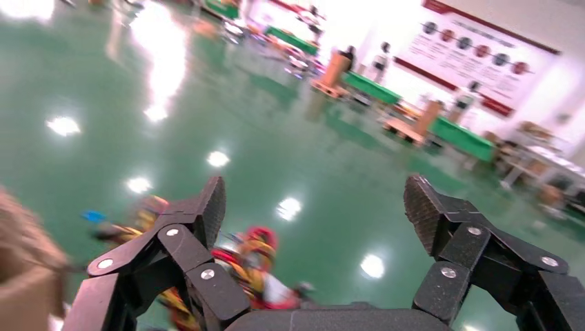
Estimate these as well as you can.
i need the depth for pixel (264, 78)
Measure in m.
Looks like 5.30 meters.
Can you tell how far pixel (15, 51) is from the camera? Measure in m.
Its depth is about 2.51 meters.
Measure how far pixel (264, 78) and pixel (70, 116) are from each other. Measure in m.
That's roughly 3.55 meters.
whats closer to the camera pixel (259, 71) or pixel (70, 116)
Pixel (70, 116), it seems.
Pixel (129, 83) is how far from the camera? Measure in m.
Its depth is about 2.92 meters.
